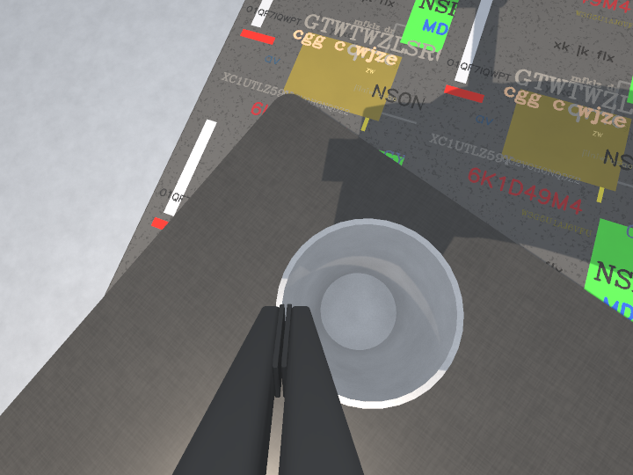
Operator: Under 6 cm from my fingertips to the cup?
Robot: no
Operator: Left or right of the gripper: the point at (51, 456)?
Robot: Left!
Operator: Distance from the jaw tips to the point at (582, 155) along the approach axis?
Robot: That'd be 17.9 cm.
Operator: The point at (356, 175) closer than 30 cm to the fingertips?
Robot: yes
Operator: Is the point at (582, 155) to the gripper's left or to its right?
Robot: I'm going with right.
